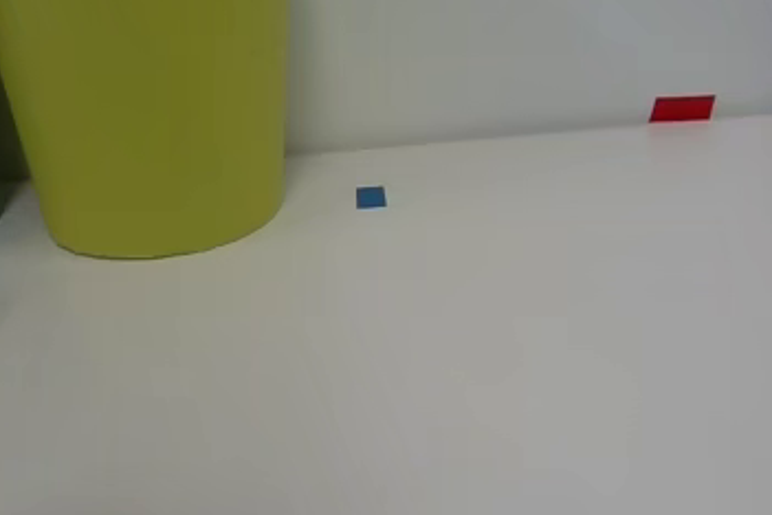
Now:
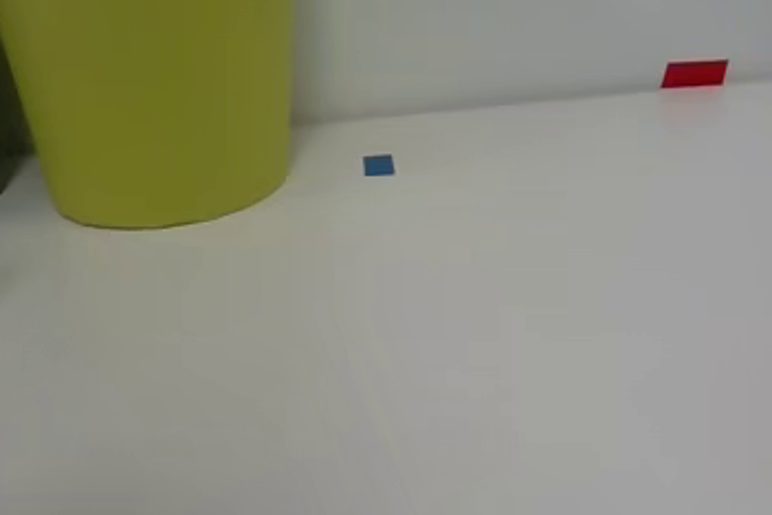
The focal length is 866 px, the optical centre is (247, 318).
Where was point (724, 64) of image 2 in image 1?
[711, 100]
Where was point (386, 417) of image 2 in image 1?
[375, 452]
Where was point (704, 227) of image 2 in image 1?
[691, 263]
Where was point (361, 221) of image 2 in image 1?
[354, 253]
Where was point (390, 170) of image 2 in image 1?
[382, 202]
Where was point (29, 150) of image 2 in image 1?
[25, 177]
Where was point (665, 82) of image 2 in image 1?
[653, 116]
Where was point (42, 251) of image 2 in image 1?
[38, 281]
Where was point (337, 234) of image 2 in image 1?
[330, 266]
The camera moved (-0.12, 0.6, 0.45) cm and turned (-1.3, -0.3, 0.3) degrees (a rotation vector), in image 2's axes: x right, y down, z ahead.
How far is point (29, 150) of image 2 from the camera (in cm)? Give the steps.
In image 1: (25, 177)
Lens distortion: small
Without the rotation = (25, 177) rotated by (1.3, 0.3, -0.3) degrees = (28, 158)
Parallax in y = 158 - 150 = 8 px, too small to triangulate
Depth: about 67.0 cm
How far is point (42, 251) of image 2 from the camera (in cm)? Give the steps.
In image 1: (38, 281)
Lens distortion: small
Without the rotation = (38, 281) rotated by (1.3, 0.3, -0.3) degrees = (42, 262)
Parallax in y = 262 - 251 = 11 px
Pixels from centre = 262 - 318 = -56 px
Depth = (focal length * move down - pixels from centre * move ahead) / parallax = (866 * 0.6 - (-56) * 0.45) / 11 = (519.6 - (-25.2)) / 11 = 544.8 / 11 = 49.5 cm
